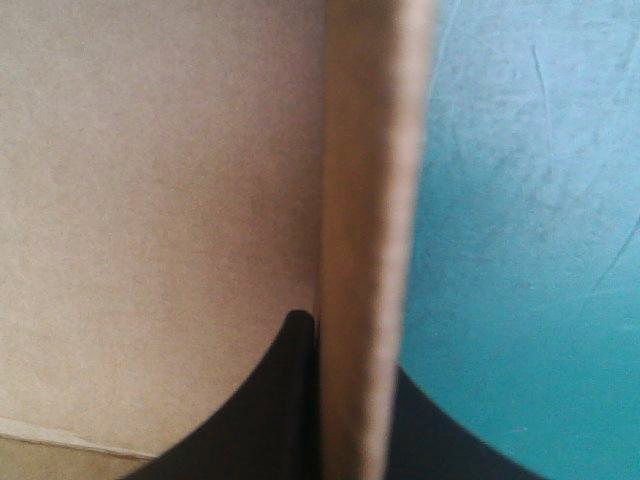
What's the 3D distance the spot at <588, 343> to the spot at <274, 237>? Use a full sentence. Going straight from the spot at <588, 343> to the spot at <274, 237> covers 4.1 inches.
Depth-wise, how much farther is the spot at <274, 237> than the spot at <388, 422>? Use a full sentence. Along the viewing axis, the spot at <274, 237> lies beyond the spot at <388, 422> by 3.0 inches.
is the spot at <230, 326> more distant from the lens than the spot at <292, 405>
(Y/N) Y
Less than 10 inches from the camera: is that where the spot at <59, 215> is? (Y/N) Y
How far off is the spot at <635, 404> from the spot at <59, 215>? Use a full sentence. The distance from the spot at <59, 215> to the spot at <635, 404> is 7.6 inches.
